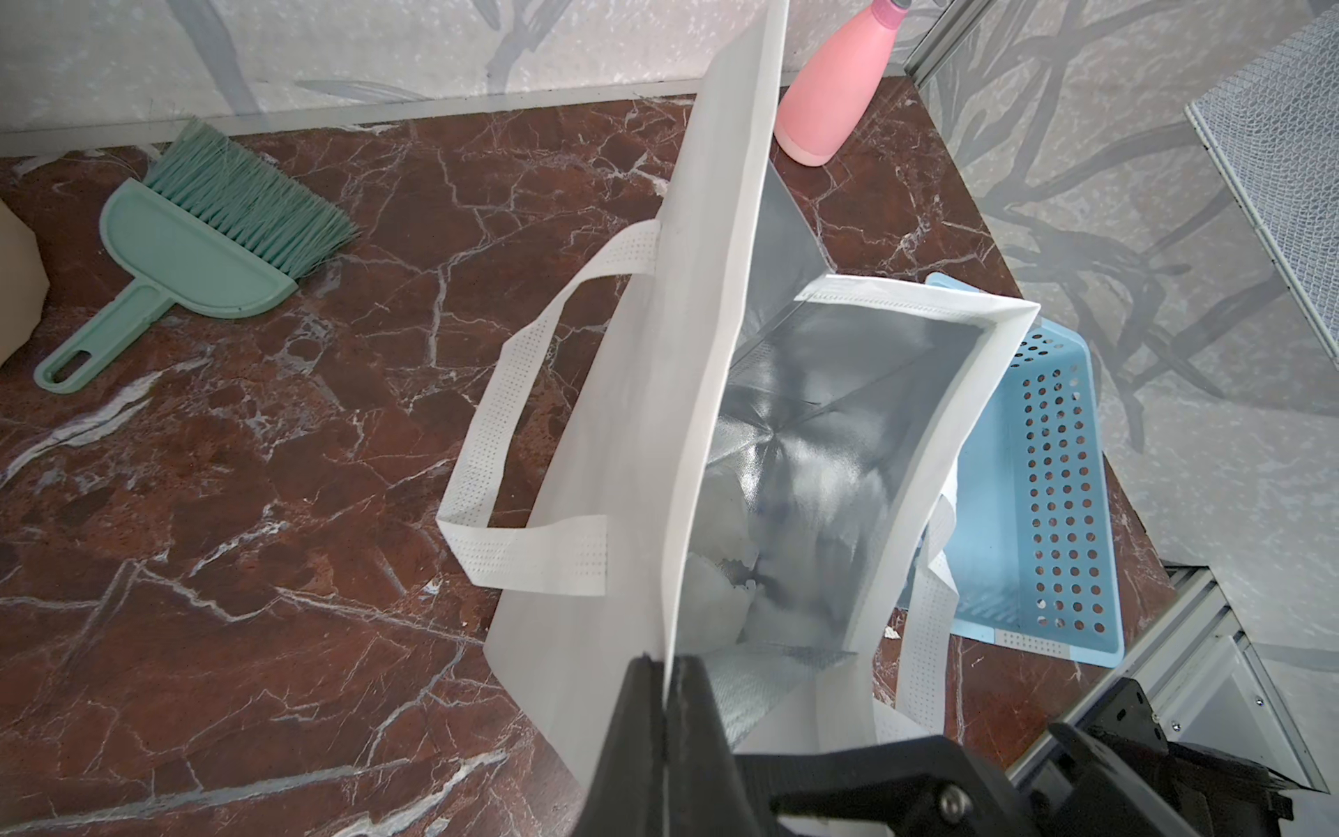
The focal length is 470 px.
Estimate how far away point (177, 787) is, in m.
0.265
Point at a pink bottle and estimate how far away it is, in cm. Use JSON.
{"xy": [825, 102], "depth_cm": 48.7}
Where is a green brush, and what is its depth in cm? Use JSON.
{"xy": [216, 231], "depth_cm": 33.4}
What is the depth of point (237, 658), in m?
0.287
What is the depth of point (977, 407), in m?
0.199
